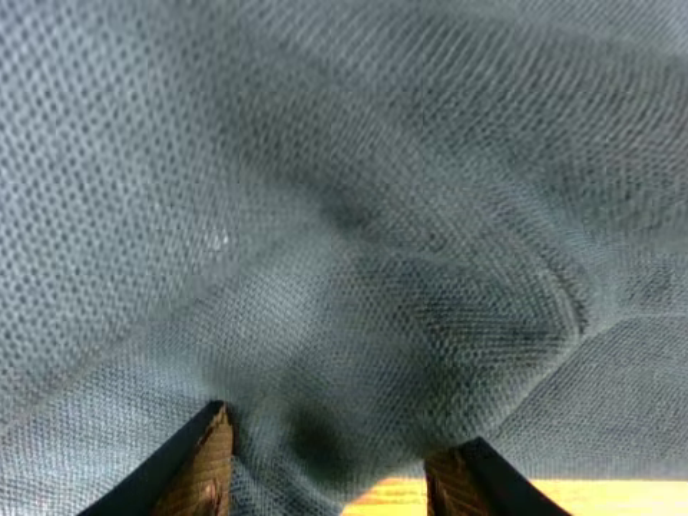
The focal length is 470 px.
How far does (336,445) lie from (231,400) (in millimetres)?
23

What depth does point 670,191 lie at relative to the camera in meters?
0.092

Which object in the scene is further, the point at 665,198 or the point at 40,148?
the point at 665,198

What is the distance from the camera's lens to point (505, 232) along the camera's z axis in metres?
0.084

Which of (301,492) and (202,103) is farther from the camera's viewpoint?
(301,492)

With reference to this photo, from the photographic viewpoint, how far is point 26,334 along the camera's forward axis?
7.4cm

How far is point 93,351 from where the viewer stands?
7.9 centimetres

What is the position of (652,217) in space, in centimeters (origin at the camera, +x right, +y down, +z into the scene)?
(6.2, -0.8, 9.4)

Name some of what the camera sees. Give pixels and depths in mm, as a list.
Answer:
- blue shirt (331, 215): 82 mm

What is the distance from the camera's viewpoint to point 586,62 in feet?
0.263

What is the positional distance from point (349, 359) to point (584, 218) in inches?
2.08

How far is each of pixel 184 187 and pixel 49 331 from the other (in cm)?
3.3

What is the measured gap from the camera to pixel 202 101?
0.069 metres

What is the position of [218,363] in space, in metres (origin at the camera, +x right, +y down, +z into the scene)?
(-0.024, 0.020, 0.090)

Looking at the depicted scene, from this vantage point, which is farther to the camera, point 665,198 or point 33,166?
point 665,198

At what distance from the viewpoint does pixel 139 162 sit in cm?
7.0

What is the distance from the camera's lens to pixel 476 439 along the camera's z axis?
0.075m

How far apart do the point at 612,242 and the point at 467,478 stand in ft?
0.188
